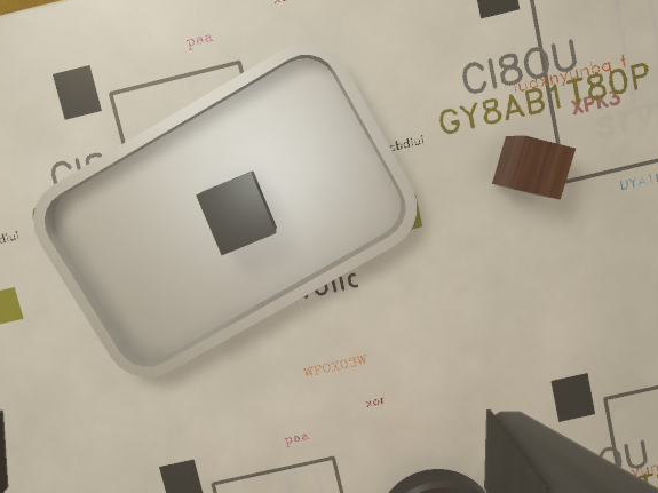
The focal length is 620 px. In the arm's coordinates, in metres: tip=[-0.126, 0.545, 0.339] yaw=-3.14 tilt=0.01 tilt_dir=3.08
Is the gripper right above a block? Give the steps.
Block: at (237, 213)
Where the gripper would land: (272, 231)
Error right in the image ≈ -0.021 m
Error up in the image ≈ 0.017 m
Image right, in the arm's axes = (cos(yaw), sin(yaw)) = (cos(-3.14), sin(-3.14)) = (-1.000, -0.002)
Image up, in the arm's axes = (-sin(yaw), cos(yaw)) = (0.002, -1.000)
Move = error right × image right + error up × image up = -0.021 × (-1.000, -0.002) + 0.017 × (0.002, -1.000) = (0.021, -0.017) m
Target = tip + move = (-0.126, 0.545) + (0.021, -0.017) = (-0.105, 0.528) m
Length of the move = √(0.021² + (-0.017)²) = 0.027 m
Lined up (within 0.02 m)? 0.027 ≥ 0.02, so no
